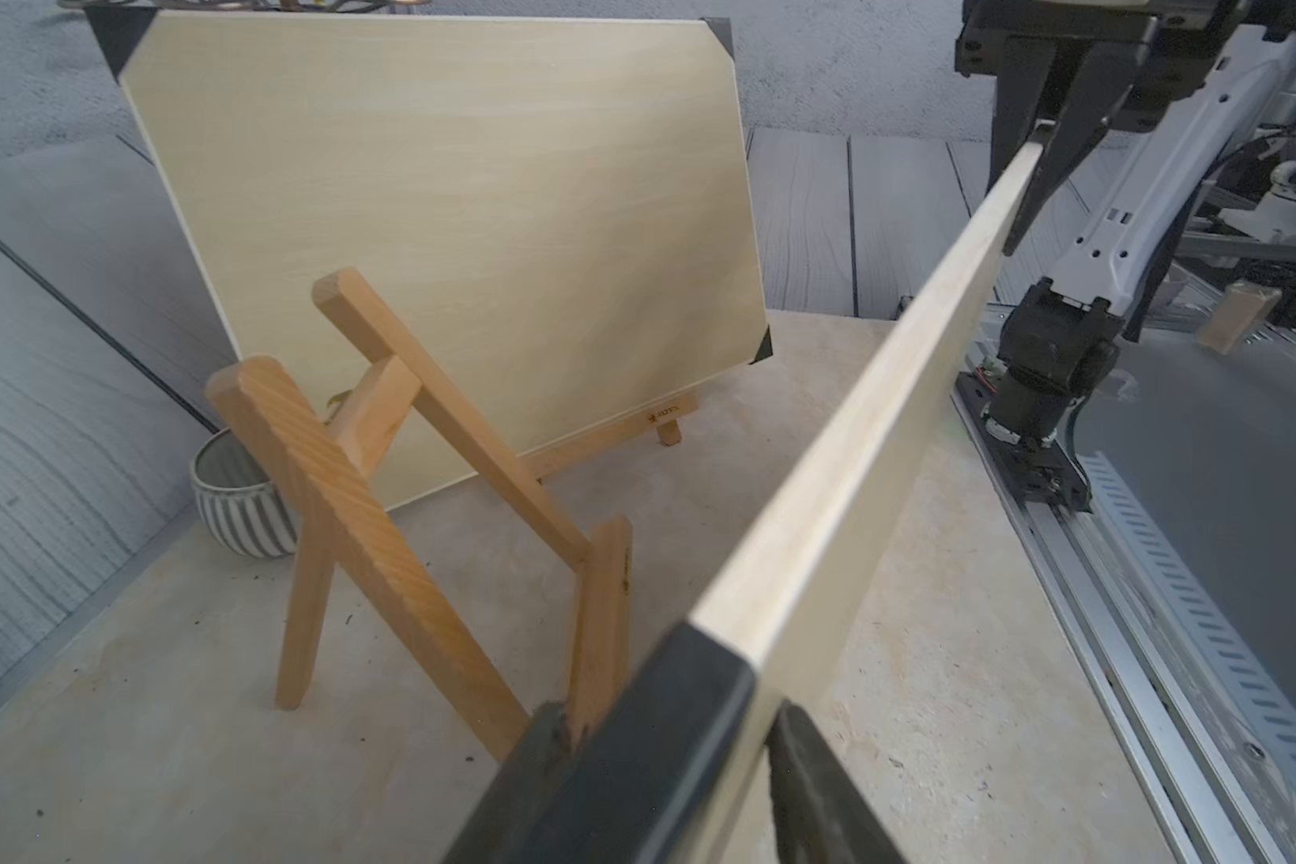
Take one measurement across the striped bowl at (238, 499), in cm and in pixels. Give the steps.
True span ≈ 9.4 cm
Edges: (198, 451), (279, 556)
Apparent span = √((279 − 198)² + (556 − 451)²) = 133 px
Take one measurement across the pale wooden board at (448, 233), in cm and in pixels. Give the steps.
True span ≈ 43.4 cm
Edges: (186, 229), (753, 238)
Apparent span = √((753 − 186)² + (238 − 229)²) = 567 px
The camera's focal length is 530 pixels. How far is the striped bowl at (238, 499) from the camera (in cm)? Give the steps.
Distance = focal length × true span ÷ apparent span = 530 × 9.4 ÷ 133 = 37.5 cm
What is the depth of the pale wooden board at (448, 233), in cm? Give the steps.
Distance = focal length × true span ÷ apparent span = 530 × 43.4 ÷ 567 = 40.6 cm
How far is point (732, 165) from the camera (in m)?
0.50
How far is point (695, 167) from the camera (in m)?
0.47
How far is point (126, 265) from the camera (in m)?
0.41
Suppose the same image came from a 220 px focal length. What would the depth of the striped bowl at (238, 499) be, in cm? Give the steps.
Distance = focal length × true span ÷ apparent span = 220 × 9.4 ÷ 133 = 15.5 cm
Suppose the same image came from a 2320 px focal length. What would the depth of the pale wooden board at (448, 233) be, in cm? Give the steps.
Distance = focal length × true span ÷ apparent span = 2320 × 43.4 ÷ 567 = 177.6 cm
